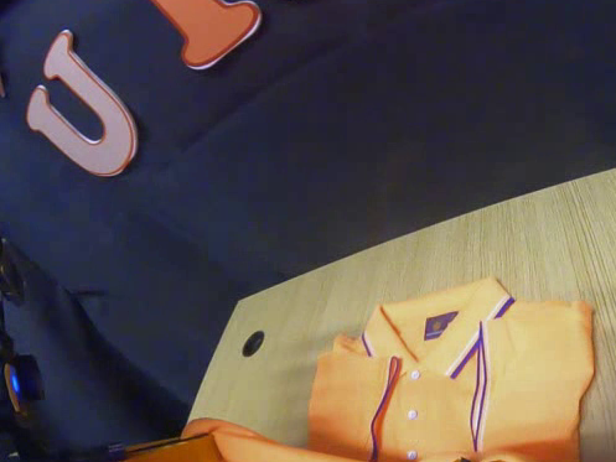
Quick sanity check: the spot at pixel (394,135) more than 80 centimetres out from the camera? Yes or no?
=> No.
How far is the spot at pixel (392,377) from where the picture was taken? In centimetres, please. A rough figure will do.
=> Approximately 35 centimetres.
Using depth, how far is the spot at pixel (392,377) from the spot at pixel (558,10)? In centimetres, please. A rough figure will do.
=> Approximately 43 centimetres.
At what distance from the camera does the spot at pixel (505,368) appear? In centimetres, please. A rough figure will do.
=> Approximately 26 centimetres.
